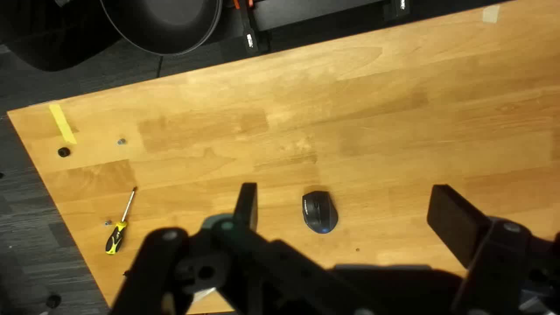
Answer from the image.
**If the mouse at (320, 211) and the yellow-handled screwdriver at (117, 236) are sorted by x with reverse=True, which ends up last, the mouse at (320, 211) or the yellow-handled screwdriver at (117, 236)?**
the yellow-handled screwdriver

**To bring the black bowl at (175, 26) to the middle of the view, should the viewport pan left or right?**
left

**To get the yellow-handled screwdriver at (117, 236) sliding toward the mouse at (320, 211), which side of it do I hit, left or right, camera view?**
left

